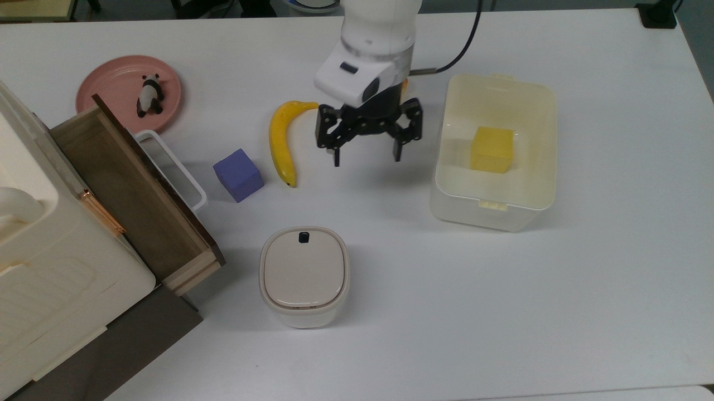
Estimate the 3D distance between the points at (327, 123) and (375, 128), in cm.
6.9
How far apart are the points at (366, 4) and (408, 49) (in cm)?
7.8
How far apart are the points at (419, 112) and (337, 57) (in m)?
0.157
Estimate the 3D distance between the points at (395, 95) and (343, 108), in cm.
8.3
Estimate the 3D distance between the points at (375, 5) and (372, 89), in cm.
9.2
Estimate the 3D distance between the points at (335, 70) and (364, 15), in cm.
6.9
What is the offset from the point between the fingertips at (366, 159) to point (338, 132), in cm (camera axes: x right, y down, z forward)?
-4.0, -3.5, -4.2
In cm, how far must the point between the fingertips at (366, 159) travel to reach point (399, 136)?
7.0
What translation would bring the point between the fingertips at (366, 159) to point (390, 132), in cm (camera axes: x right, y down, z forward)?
3.2, -3.2, -5.9
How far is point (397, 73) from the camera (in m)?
0.580
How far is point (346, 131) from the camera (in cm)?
69.4
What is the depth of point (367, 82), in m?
0.548
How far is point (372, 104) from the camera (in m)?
0.618
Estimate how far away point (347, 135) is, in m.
0.677
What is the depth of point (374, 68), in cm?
55.4
